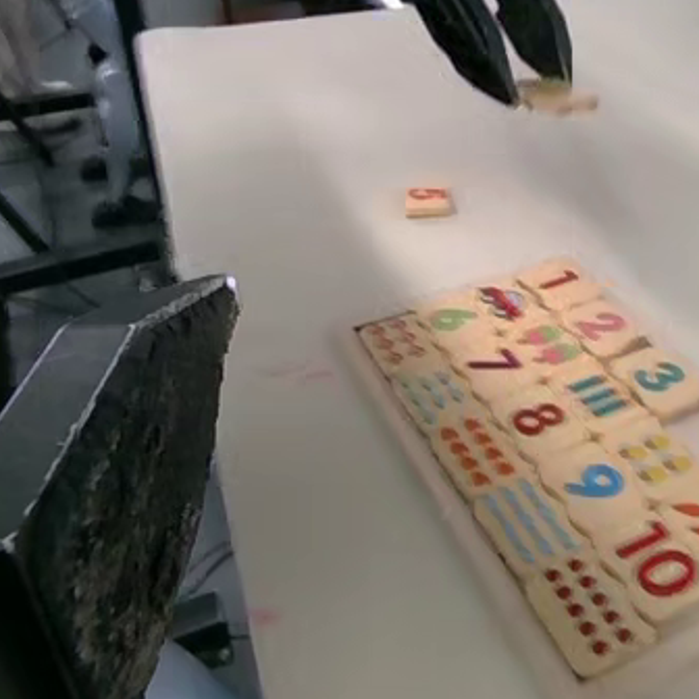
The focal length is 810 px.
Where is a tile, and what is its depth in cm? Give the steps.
Position in the image: (579, 602)
Edges: (555, 564), (621, 663)
Size in pixels = √((621 − 555)² + (663 − 564)²) = 119 px
Real size ≈ 3.5 cm
Distance from the camera = focal length × real size / size in pixels = 810 × 3.5 / 119 = 23.8 cm
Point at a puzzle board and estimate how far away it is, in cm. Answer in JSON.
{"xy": [635, 529], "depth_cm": 27.1}
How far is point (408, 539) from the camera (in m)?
0.276
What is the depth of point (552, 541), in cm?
26.9
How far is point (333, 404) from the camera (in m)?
0.333
